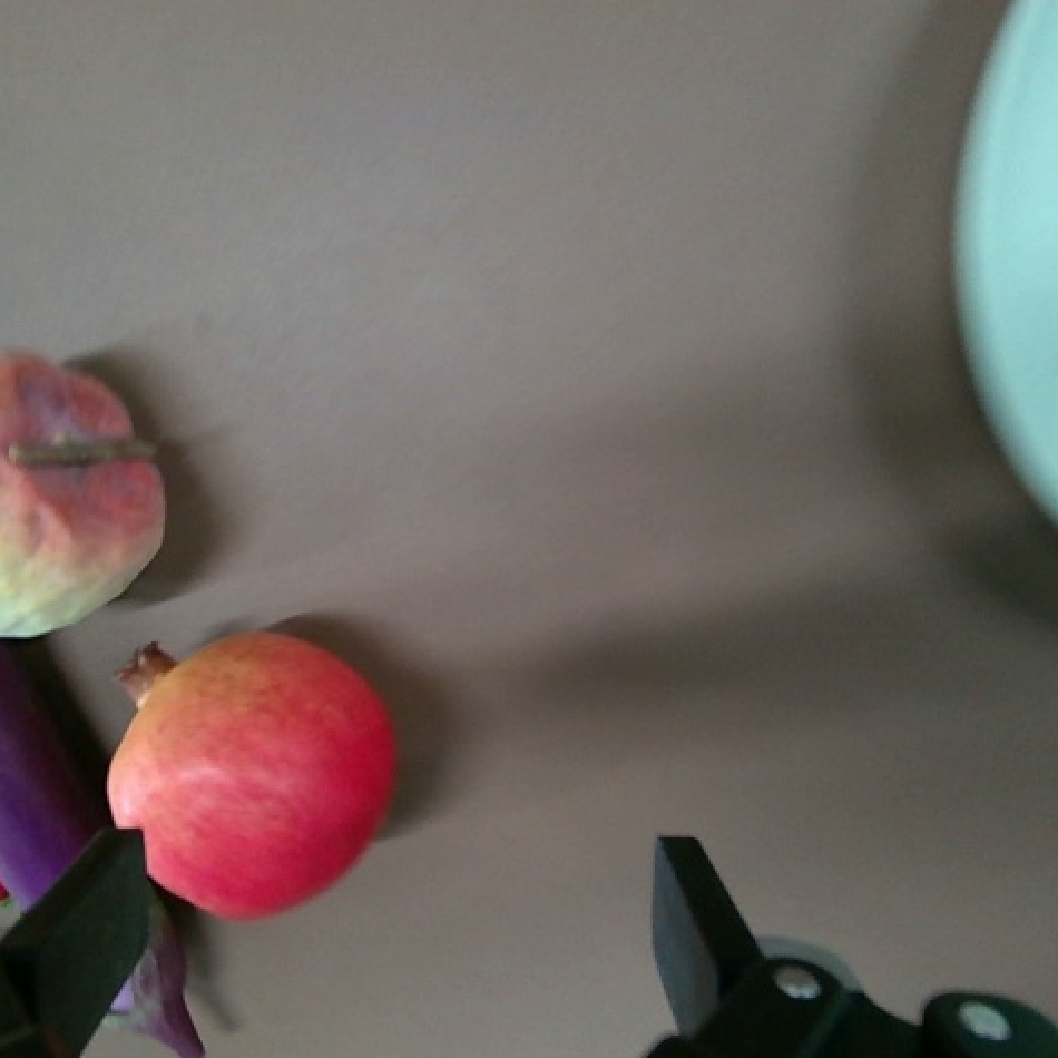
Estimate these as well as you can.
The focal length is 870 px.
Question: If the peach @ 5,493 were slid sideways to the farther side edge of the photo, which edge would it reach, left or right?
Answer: right

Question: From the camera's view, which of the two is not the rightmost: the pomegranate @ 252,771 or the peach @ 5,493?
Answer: the peach

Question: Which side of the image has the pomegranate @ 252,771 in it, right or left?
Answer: left

